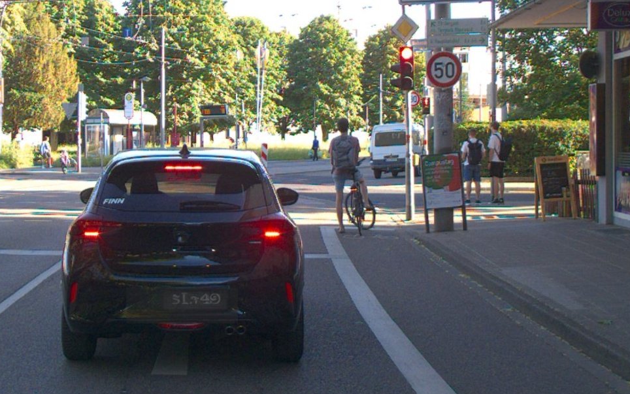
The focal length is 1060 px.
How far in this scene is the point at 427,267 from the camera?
13042mm

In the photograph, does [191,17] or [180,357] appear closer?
[180,357]

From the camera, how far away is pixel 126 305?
22.3 feet

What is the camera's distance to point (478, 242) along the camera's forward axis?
15.0m

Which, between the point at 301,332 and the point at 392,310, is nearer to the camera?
the point at 301,332

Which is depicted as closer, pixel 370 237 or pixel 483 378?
pixel 483 378

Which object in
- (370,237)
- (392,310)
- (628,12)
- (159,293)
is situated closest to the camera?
(159,293)

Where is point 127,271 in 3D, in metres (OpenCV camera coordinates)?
(-1.25, 0.47, 6.95)

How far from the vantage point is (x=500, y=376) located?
726 centimetres

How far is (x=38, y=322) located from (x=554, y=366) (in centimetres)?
413

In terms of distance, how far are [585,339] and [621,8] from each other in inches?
276

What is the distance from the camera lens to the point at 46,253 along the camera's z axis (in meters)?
13.8

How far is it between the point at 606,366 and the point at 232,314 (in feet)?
8.77

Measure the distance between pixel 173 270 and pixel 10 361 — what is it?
1331mm

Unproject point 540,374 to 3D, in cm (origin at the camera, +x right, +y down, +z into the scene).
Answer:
(150, 113, 730)

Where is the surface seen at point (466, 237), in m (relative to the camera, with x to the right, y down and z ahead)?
(2.19, 0.56, 15.67)

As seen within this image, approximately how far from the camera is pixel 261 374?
22.5 feet

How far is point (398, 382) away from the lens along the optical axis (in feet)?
22.8

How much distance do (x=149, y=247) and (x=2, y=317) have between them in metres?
2.63

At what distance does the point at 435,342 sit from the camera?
27.1 ft

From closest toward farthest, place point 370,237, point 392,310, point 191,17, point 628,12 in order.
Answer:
point 392,310 < point 628,12 < point 370,237 < point 191,17

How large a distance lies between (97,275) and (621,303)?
15.5 ft

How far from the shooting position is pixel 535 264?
39.5 ft
